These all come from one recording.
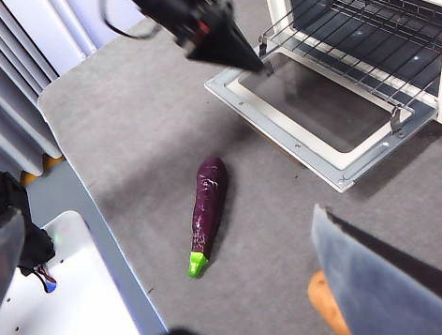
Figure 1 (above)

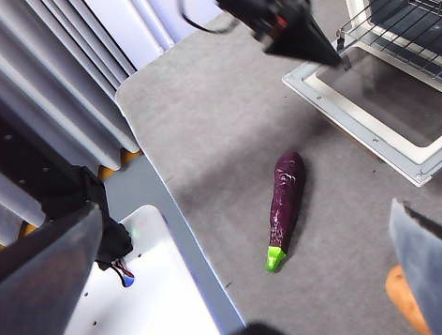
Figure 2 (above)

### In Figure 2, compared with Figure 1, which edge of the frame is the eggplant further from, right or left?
left

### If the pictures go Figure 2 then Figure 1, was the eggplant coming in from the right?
yes

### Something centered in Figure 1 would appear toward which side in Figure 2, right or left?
right

